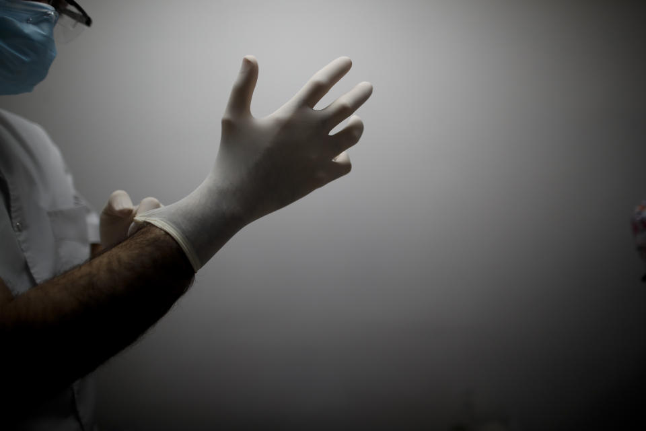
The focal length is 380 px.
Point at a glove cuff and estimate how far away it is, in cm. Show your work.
Position in the image: (175, 237)
Edge pixels: (137, 215), (201, 264)
Span in the image = √((201 - 137)² + (264 - 215)²) = 81 px
True span ≈ 7.5 cm
Distance = focal length × true span / span in the image = 380 × 7.5 / 81 = 35.2 cm
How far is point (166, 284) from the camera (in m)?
0.344
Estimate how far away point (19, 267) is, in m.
0.469
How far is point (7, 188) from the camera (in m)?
0.491
